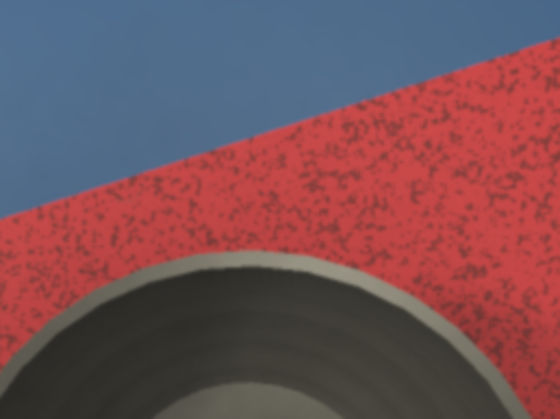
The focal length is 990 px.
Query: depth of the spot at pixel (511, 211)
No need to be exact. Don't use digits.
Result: twenty-three centimetres
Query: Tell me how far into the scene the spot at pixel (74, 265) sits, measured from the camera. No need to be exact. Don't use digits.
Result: twenty-three centimetres
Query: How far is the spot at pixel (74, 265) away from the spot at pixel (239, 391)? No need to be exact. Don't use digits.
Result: five centimetres
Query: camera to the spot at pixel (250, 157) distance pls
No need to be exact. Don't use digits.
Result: twenty-three centimetres
